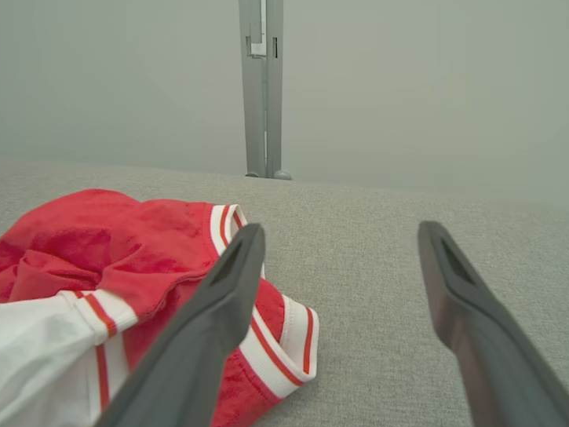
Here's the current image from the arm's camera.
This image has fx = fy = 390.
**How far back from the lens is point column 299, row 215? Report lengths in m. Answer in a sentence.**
From the lens, point column 299, row 215 is about 0.404 m away.

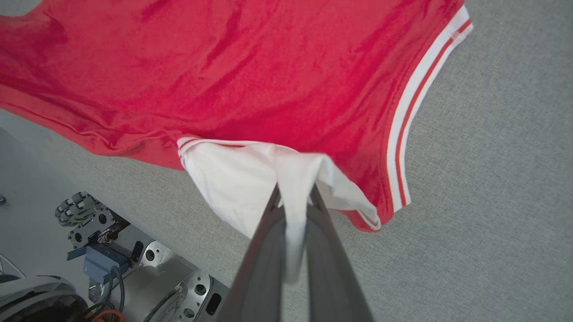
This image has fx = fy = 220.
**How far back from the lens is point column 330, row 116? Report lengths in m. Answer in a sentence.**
From the lens, point column 330, row 116 is about 0.185 m away.

